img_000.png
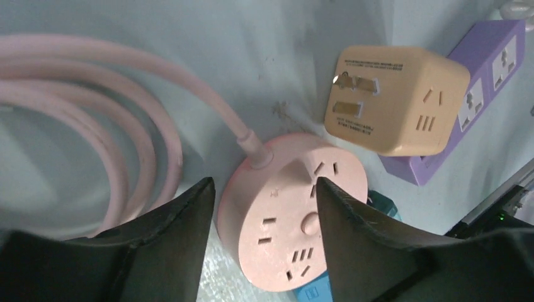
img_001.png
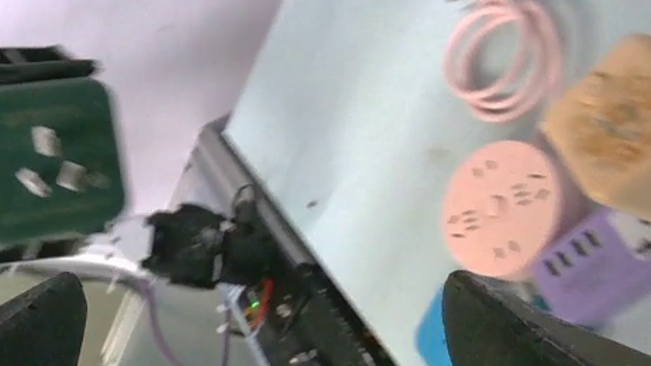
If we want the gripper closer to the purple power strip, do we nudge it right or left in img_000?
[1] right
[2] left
1
